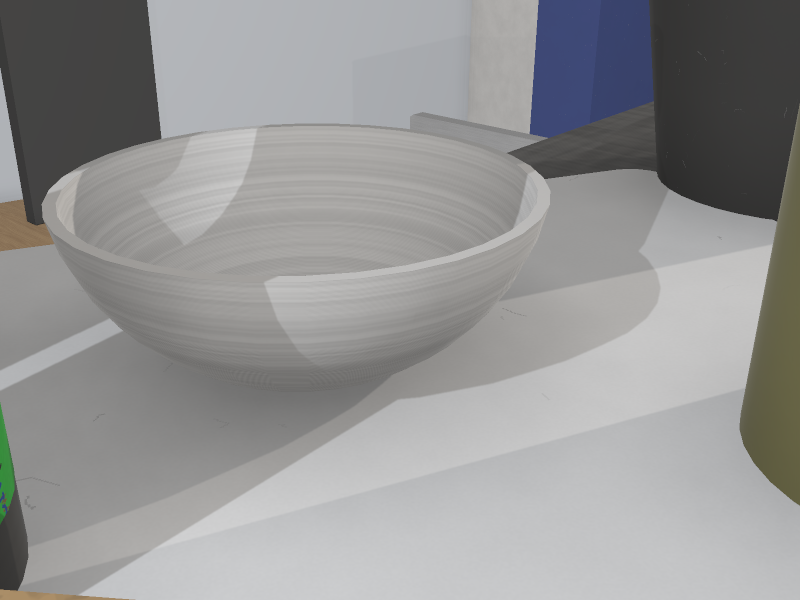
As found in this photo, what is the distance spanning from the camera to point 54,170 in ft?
9.376

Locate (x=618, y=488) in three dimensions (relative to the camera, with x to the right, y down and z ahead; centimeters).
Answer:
(4.4, 3.8, 18.3)

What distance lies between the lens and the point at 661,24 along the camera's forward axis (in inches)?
13.22

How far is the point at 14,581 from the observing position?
15.5cm

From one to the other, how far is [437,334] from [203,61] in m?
3.285

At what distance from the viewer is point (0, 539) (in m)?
0.149

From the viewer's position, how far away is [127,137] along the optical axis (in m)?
3.023

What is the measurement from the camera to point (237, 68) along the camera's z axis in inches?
132.43

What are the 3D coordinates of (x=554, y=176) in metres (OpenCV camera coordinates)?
(0.064, -0.051, 0.381)

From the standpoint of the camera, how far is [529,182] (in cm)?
23.0

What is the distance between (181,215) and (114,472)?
0.309ft

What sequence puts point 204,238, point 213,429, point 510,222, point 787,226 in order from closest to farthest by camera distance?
point 787,226 → point 213,429 → point 510,222 → point 204,238

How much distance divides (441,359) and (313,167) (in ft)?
0.263

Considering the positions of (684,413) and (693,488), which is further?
(684,413)

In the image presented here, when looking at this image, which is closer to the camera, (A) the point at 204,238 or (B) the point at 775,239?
(B) the point at 775,239

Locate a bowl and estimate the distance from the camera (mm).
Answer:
(298,229), 274 mm

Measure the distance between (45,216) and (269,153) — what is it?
0.087 m

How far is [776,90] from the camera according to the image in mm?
305
